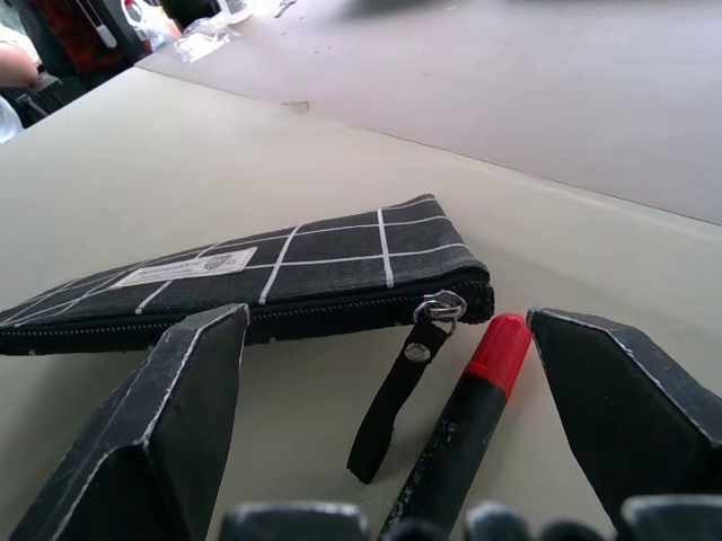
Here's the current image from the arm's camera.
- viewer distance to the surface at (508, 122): 25.5 centimetres
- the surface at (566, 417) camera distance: 8.5 centimetres
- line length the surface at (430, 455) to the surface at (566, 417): 5.3 centimetres
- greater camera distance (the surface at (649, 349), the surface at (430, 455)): the surface at (430, 455)
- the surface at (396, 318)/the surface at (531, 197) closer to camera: the surface at (396, 318)
